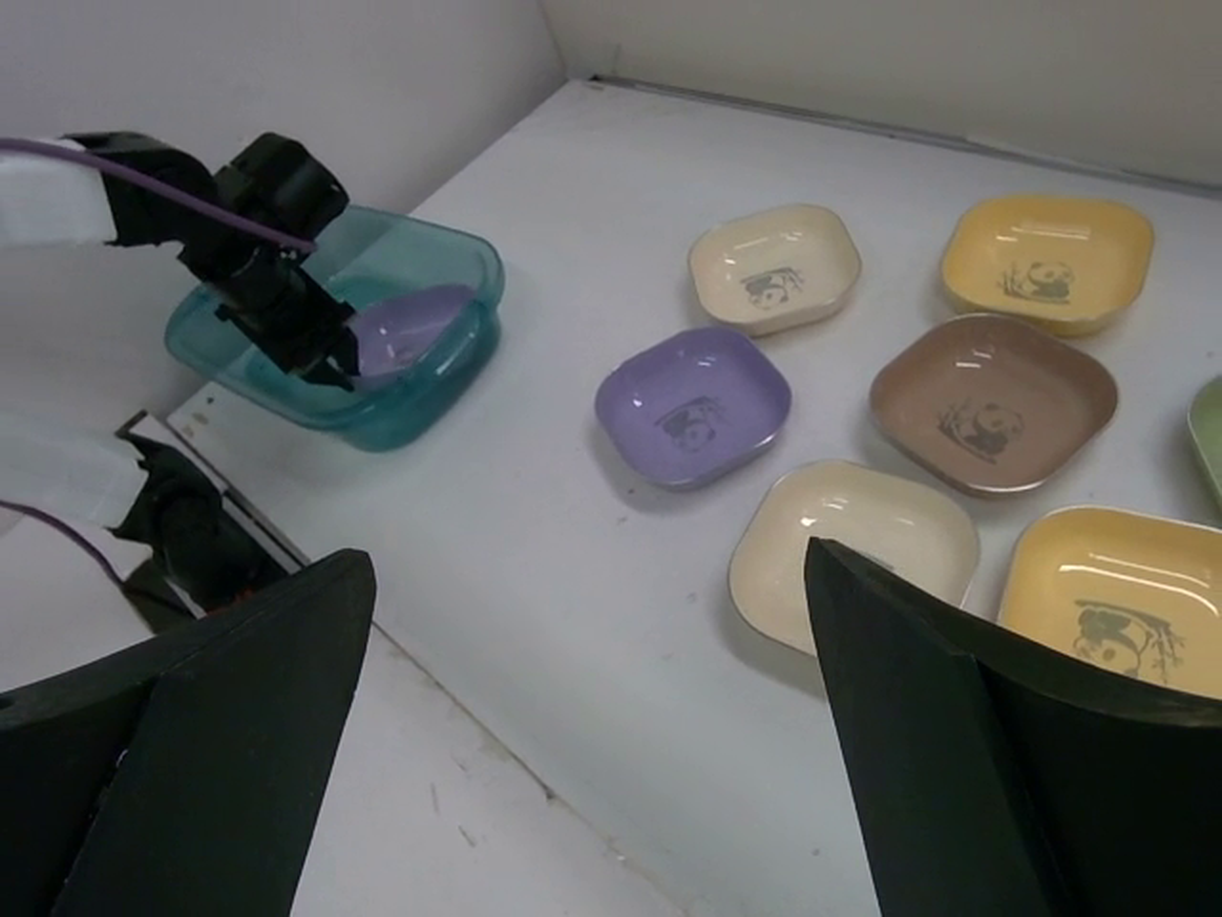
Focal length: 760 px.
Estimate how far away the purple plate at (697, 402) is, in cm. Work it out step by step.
Real span ≈ 13.9 cm
Edges: (622, 453), (766, 359)
Apparent span = √((766 − 622)² + (453 − 359)²) = 172 px
Depth = focal length × real span ÷ apparent span = 760 × 13.9 ÷ 172 = 61.4 cm
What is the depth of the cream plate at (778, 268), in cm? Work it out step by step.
Real span ≈ 14.6 cm
Edges: (697, 293), (854, 247)
Apparent span = √((854 − 697)² + (293 − 247)²) = 164 px
Depth = focal length × real span ÷ apparent span = 760 × 14.6 ÷ 164 = 67.7 cm
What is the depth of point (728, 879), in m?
0.427
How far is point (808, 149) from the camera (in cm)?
80.9
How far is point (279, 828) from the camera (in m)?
0.107
